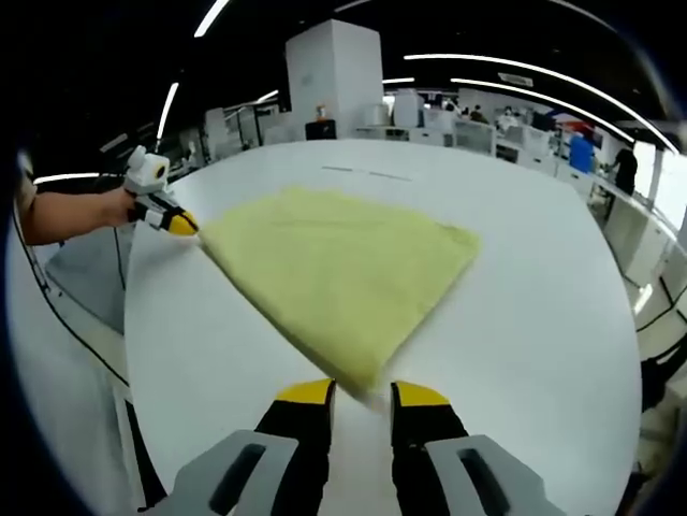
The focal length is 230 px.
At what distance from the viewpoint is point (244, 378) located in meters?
0.133

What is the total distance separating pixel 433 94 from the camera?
11.897 ft

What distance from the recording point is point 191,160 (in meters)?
3.982

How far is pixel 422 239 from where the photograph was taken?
232mm

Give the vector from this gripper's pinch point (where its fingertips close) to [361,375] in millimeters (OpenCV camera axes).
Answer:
(-7, 5, 0)

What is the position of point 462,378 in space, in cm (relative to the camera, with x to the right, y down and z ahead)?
(6.9, 6.6, 12.3)

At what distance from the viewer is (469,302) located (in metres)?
0.173

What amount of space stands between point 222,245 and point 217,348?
6.56 inches

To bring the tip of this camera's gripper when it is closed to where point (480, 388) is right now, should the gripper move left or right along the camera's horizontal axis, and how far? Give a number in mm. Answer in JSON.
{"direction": "right", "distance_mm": 68}

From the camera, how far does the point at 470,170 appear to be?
527 mm

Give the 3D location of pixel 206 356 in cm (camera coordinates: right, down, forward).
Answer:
(-11.9, 6.5, 14.7)

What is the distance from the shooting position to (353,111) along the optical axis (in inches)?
97.56

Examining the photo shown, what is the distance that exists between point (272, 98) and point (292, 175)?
5818 millimetres

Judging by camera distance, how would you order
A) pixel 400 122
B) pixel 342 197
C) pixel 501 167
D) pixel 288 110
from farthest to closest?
pixel 288 110 > pixel 400 122 > pixel 501 167 > pixel 342 197

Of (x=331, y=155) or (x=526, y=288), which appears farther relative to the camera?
(x=331, y=155)

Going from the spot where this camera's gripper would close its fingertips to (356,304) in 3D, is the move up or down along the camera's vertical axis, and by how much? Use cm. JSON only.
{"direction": "up", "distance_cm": 3.4}

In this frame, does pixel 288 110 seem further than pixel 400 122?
Yes

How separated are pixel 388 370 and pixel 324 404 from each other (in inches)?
2.45

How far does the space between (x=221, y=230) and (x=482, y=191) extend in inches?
18.94

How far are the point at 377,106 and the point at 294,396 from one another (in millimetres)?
2911

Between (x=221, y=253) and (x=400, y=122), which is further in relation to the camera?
(x=400, y=122)

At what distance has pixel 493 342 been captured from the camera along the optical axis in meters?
0.140

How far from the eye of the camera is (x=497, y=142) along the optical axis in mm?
1527

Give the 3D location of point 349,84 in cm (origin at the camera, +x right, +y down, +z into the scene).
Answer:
(-7.1, -254.1, 224.5)

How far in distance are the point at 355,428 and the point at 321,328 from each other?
70 millimetres

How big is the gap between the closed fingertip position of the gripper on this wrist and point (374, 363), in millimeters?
3

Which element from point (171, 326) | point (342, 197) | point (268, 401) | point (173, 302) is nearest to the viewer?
point (268, 401)
